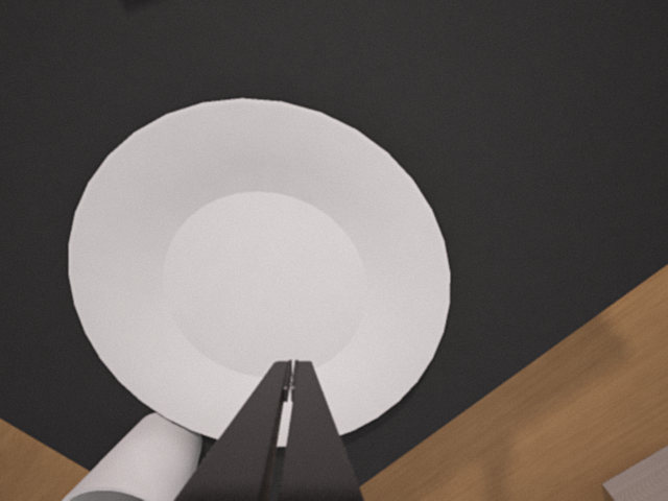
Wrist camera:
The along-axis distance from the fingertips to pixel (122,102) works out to 13.2 cm.
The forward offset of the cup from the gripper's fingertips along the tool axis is 10.2 cm.
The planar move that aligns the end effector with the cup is 11.8 cm to the left and 14.0 cm down.
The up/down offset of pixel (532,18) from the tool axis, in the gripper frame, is 15.1 cm up.
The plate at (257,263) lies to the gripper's left.
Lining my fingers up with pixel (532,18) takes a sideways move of 13.3 cm to the right.
